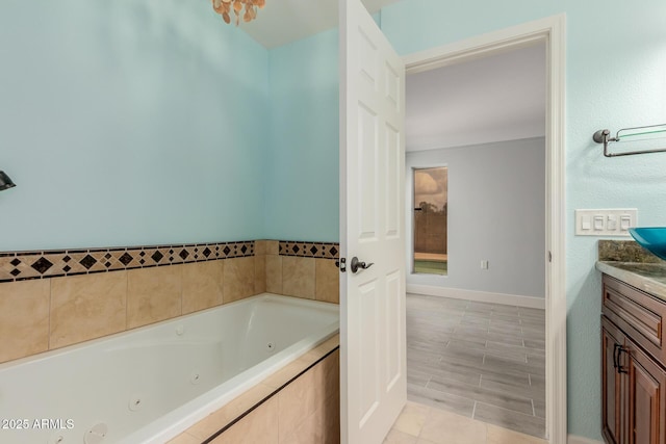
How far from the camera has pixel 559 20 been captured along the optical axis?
1513 millimetres

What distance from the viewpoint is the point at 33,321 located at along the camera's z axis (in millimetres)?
1256

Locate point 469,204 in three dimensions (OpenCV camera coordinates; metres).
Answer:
(2.07, -0.27, 4.62)

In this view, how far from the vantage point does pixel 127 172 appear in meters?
1.57

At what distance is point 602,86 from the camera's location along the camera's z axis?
1.46 m

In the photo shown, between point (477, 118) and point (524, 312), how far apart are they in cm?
255

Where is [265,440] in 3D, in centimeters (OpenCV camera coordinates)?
(-23, 74, 103)

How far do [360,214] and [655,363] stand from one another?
109 cm

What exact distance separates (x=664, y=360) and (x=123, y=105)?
2.39 m

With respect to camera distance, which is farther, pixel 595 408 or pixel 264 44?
pixel 264 44

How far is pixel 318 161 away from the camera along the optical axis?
2258 millimetres

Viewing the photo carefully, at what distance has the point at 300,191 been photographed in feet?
7.64

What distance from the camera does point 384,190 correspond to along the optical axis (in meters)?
1.56

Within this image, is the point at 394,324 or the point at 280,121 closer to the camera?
the point at 394,324

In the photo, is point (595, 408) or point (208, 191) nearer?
point (595, 408)

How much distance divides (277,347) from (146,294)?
88 cm

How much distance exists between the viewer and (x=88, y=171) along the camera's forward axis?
143 cm

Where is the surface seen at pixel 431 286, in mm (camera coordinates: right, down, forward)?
(1573, 1032, 4883)

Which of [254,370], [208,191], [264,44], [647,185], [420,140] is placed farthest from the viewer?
[420,140]

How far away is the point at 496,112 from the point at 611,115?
7.92 feet

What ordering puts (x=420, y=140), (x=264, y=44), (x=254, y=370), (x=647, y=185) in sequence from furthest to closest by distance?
(x=420, y=140), (x=264, y=44), (x=647, y=185), (x=254, y=370)

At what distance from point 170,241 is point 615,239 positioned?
2300mm

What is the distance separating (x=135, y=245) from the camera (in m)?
1.60
